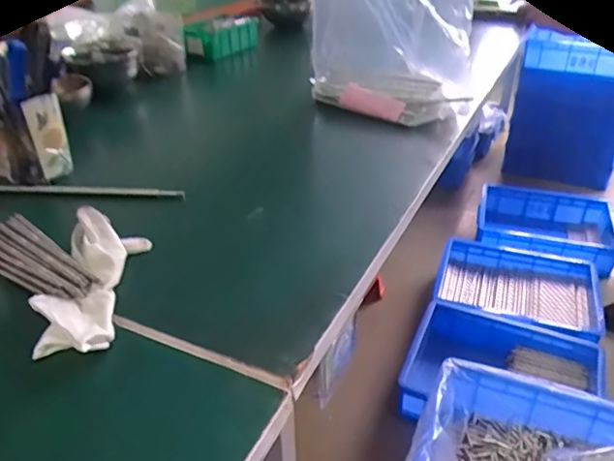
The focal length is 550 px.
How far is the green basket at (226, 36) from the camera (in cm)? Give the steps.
Edge pixels: (185, 45), (258, 32)
Real size ≈ 14.2 cm
Apparent size = √((258 - 185)² + (45 - 32)²) = 74 px
Depth = focal length × real size / apparent size = 550 × 14.2 / 74 = 105.5 cm
